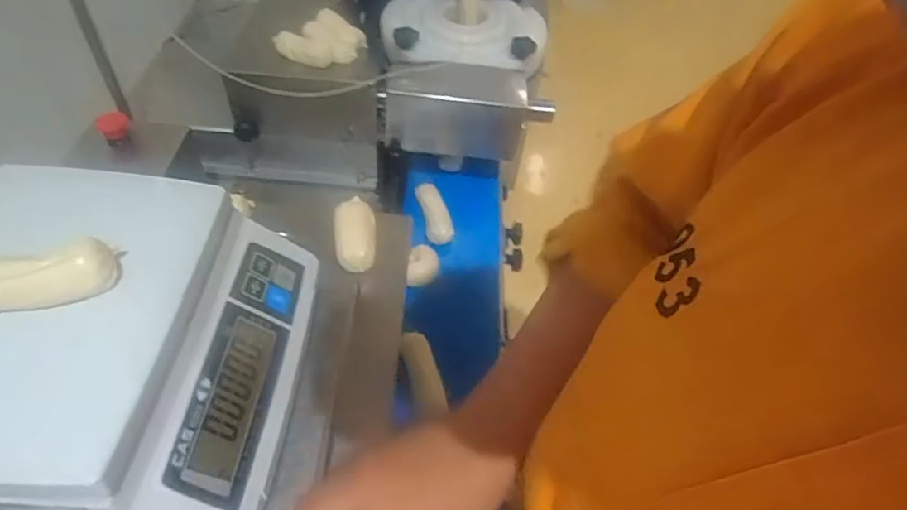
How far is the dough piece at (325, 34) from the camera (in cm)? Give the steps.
Opposite edges: (272, 39), (367, 47)
Actual size ≈ 14.4 cm
Apparent size = √((367 - 272)² + (47 - 39)²) = 95 px
Focal length ≈ 560 px
Distance = focal length × actual size / apparent size = 560 × 14.4 / 95 = 84.9 cm
